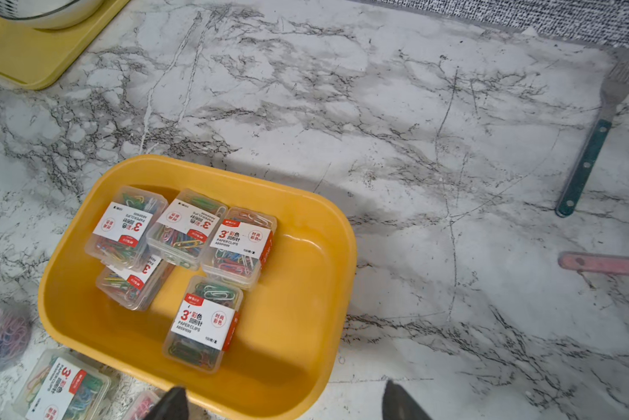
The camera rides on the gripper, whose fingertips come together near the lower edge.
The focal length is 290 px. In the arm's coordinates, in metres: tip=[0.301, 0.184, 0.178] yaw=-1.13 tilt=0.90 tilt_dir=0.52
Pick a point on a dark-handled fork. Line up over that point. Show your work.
Dark-handled fork: pixel (596, 144)
Spot straight below the gripper: (302, 394)
Gap right in the image ≈ 0.301 m
Gap up in the image ≈ 0.216 m
Image right, in the arm's axes = (cos(yaw), sin(yaw)) = (cos(-1.13), sin(-1.13)) = (0.427, -0.904)
Image up, in the arm's axes = (-sin(yaw), cos(yaw)) = (0.904, 0.427)
Move = gap right × image right + gap up × image up = 0.301 × (0.427, -0.904) + 0.216 × (0.904, 0.427) = (0.324, -0.180) m
New position = tip + move = (0.301, 0.184) + (0.324, -0.180) = (0.625, 0.004) m
Distance to move = √(0.324² + (-0.180)²) = 0.371 m
Lined up already (within 0.02 m)? 0.371 ≥ 0.02, so no
